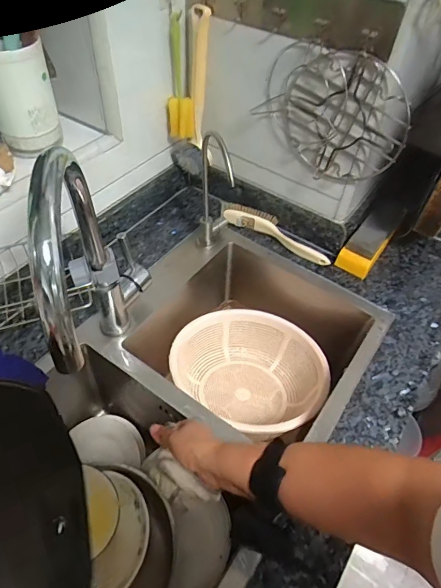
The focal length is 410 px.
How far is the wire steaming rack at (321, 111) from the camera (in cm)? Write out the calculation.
Opposite edges: (250, 111), (411, 111)
Real size across the view: about 25.7 cm
Size in the image = 411 - 250 = 161 px
Depth = focal length * real size / size in the image = 410 * 25.7 / 161 = 65.4 cm
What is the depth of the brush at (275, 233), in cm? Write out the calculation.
Opposite edges: (223, 211), (330, 262)
Real size across the view: about 23.5 cm
Size in the image = sqrt((330 - 223)^2 + (262 - 211)^2) = 119 px
Depth = focal length * real size / size in the image = 410 * 23.5 / 119 = 81.0 cm
